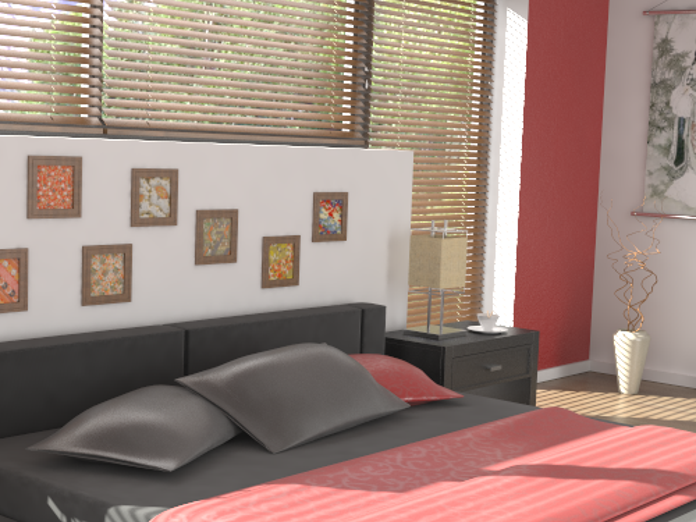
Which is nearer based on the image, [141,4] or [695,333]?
[141,4]

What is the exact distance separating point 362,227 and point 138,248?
1.18m

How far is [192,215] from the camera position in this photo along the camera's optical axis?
4.48 meters

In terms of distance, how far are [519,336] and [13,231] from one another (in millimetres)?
2332

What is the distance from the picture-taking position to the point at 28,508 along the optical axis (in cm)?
330

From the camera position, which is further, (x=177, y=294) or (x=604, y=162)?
(x=604, y=162)

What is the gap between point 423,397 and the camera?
431 centimetres

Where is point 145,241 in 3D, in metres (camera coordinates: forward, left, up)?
(4.33, 0.70, 0.07)

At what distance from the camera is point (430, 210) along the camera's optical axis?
599cm

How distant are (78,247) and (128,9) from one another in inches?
37.6

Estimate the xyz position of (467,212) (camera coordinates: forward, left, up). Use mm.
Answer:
(6193, -600, 245)

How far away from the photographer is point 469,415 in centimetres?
422

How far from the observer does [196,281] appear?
4.53m

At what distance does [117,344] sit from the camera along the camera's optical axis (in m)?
4.04

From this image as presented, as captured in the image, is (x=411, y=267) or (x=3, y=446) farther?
(x=411, y=267)

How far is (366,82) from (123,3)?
1.39 metres

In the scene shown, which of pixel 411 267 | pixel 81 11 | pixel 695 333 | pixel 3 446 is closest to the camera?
pixel 3 446

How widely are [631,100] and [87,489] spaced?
4359 mm

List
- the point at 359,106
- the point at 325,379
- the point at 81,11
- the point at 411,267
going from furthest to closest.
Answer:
the point at 359,106
the point at 411,267
the point at 81,11
the point at 325,379

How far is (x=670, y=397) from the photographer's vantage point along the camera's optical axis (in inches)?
245

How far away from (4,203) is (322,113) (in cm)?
187

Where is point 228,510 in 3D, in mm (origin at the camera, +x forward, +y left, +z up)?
(2957, 282, -593)

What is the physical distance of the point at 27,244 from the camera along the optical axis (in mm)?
3975
